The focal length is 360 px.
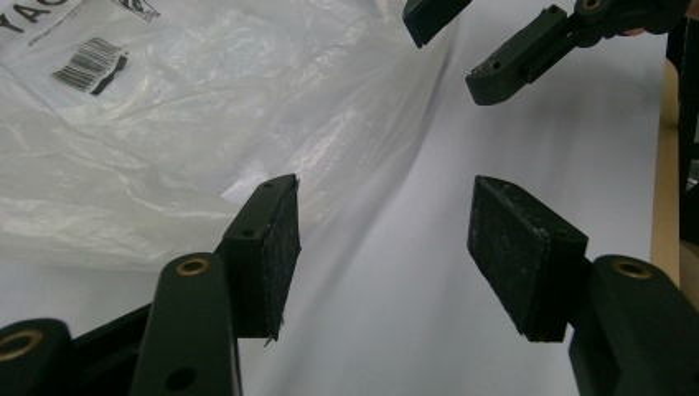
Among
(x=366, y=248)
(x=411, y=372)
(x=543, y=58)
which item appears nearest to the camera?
(x=543, y=58)

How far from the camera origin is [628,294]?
6.2 centimetres

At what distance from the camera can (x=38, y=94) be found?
0.189m

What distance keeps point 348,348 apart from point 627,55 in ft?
1.067

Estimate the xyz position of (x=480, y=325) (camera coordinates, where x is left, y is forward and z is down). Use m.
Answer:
(-0.064, 0.174, 0.062)

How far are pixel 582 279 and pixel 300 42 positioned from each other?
21.9 cm

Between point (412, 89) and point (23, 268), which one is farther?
point (412, 89)

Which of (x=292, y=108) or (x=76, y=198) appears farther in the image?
(x=292, y=108)

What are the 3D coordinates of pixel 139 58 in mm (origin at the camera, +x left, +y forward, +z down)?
(124, 210, -83)

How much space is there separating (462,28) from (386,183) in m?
0.155

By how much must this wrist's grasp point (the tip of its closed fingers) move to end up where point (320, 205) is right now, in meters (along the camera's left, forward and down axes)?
(0.025, 0.077, 0.002)

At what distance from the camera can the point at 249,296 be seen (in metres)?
0.075

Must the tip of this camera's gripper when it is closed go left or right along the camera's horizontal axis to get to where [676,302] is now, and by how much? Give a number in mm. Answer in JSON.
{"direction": "right", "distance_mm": 45}

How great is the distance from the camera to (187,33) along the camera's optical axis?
0.735ft

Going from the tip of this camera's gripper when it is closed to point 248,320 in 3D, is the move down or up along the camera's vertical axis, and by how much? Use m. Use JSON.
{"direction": "down", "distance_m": 0.024}

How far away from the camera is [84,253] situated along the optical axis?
0.158 meters

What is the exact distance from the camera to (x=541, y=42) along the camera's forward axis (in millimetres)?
133

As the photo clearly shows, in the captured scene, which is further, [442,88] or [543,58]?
[442,88]

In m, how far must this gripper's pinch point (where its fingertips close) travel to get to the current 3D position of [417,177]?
0.100

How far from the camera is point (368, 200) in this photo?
0.195 m

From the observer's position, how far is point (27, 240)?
6.16 inches

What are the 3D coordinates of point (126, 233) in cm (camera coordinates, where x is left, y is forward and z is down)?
(10.4, 16.6, 1.6)

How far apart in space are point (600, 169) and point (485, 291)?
0.417 feet

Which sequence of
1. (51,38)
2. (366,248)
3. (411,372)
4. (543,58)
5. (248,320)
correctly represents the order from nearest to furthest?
(248,320) < (543,58) < (411,372) < (366,248) < (51,38)

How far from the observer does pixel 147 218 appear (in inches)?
6.71

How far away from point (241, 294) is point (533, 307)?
61 millimetres

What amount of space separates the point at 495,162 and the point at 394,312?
11.5 centimetres
